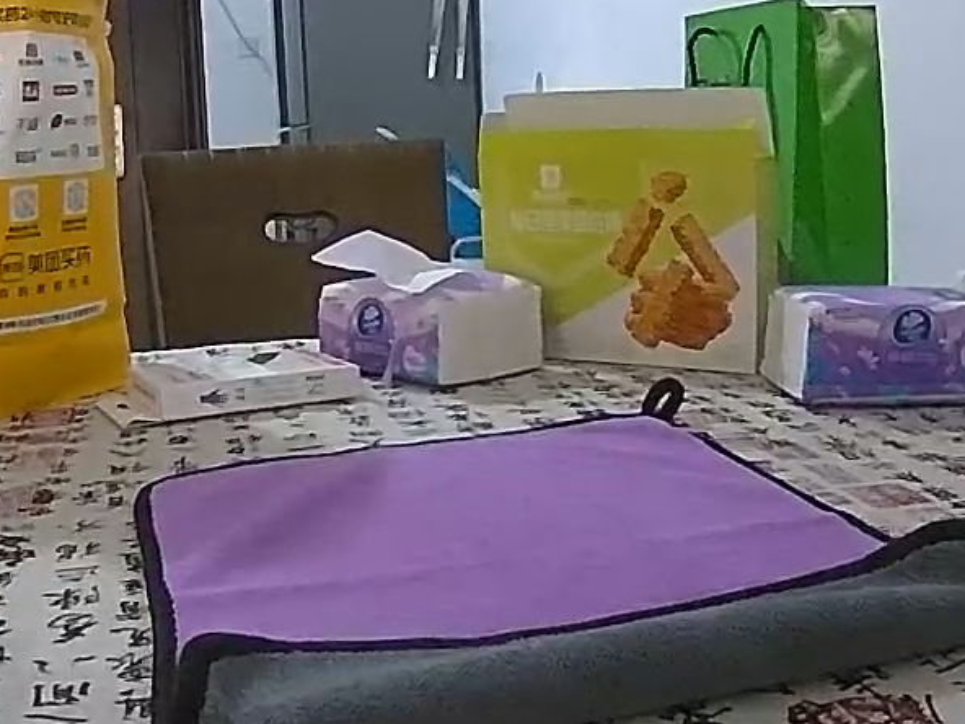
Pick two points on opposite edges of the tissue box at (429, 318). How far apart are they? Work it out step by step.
Physical size: about 16.0 cm
Endpoints: (324, 292), (542, 347)
Apparent size = sqrt((542 - 324)^2 + (347 - 292)^2) = 225 px
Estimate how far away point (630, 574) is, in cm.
44.7
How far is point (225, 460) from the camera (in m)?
0.66
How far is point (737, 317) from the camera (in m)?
0.80
